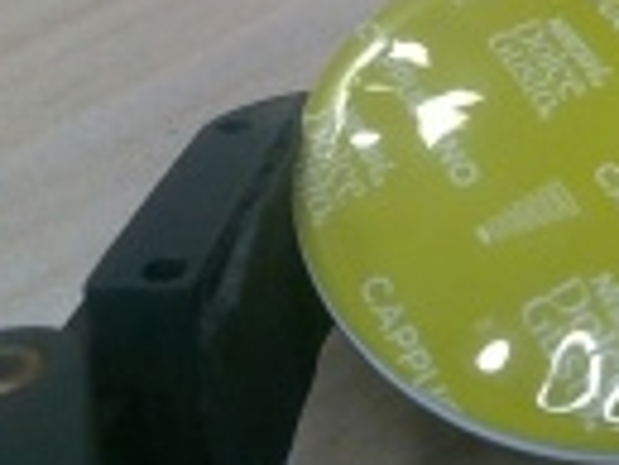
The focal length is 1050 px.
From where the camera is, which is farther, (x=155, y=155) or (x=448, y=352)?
(x=155, y=155)

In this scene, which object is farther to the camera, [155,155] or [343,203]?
[155,155]

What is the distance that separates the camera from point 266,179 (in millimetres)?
86

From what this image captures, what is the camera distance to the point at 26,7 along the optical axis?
0.457 ft

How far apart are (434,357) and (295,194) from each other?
0.019 metres

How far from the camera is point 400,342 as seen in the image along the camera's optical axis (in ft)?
0.269

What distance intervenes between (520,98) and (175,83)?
0.191 ft

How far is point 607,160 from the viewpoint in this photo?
8.5 cm

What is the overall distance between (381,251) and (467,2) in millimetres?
26

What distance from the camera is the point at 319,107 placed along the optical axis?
0.094 m

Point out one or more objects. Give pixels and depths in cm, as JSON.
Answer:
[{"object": "round coffee capsule", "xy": [602, 194], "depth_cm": 8.3}]

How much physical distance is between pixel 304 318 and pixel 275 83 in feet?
0.159

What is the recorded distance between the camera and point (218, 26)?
0.447ft

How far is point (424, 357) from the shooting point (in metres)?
0.081

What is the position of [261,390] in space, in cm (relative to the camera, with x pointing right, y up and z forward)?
(-0.3, -1.2, 8.2)

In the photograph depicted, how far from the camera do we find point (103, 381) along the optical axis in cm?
7.4

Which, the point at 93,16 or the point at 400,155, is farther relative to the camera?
the point at 93,16

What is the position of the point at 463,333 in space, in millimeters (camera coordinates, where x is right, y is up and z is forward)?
(12, -8, 81)
